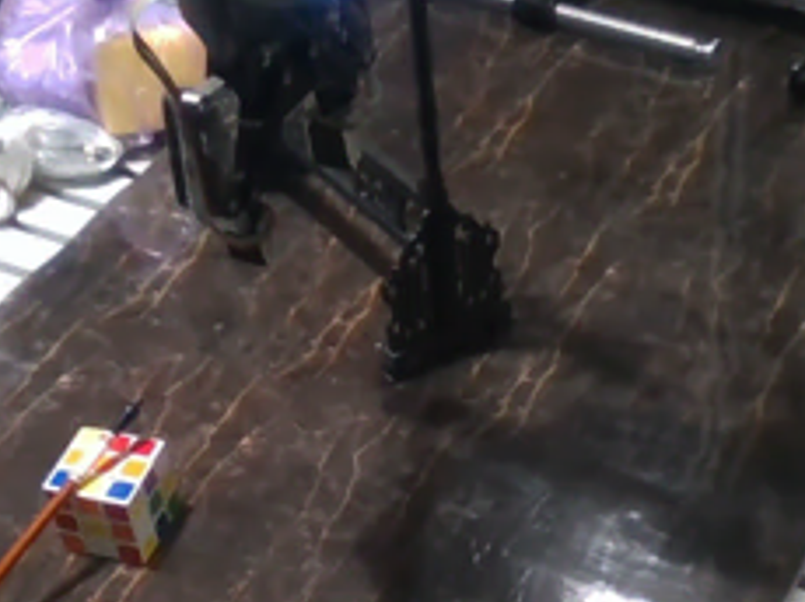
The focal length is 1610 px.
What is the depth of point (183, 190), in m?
0.752
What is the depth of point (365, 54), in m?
0.823
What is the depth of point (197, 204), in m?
0.753
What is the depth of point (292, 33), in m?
0.722
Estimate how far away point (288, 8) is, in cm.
71.3
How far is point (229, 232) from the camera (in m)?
0.783
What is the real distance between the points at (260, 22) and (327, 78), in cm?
8.0
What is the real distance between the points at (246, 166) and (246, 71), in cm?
4.5
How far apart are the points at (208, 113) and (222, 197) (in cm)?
4.3
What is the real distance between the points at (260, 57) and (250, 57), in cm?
0.9
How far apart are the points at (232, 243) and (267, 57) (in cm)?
9.1
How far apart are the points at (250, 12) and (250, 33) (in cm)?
1.1
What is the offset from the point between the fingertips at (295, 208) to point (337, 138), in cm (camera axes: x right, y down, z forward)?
2.1, -3.9, 1.2
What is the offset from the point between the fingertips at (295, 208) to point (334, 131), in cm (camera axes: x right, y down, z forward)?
1.9, -4.2, 0.9
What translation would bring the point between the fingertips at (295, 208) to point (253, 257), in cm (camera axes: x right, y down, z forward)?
-1.6, 3.1, -3.4
